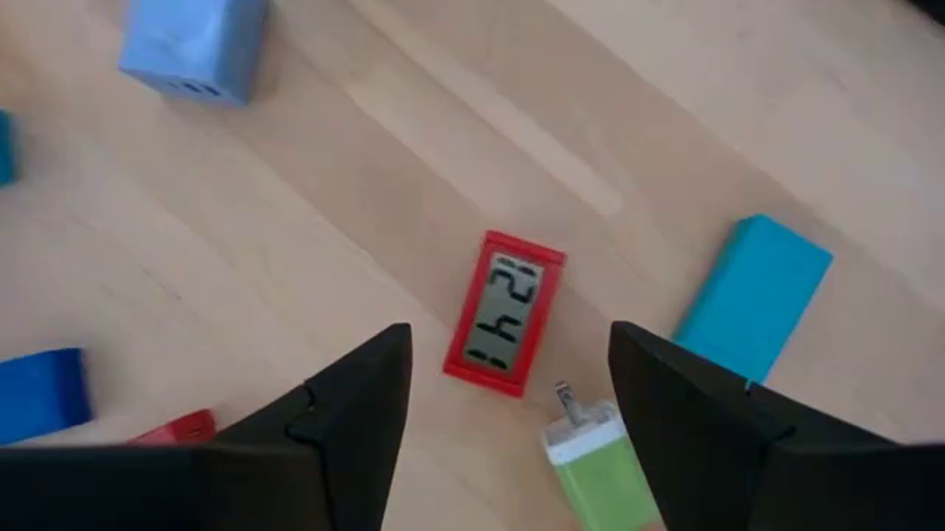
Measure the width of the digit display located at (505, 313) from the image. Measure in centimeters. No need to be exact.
roughly 3 centimeters
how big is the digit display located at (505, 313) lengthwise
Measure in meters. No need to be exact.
roughly 0.06 meters
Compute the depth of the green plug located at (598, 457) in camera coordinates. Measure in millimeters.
roughly 171 millimeters
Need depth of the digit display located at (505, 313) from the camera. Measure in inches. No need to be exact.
roughly 8 inches
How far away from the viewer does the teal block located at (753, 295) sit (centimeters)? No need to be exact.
roughly 19 centimeters
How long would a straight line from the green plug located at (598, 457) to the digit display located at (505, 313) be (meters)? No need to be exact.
roughly 0.06 meters
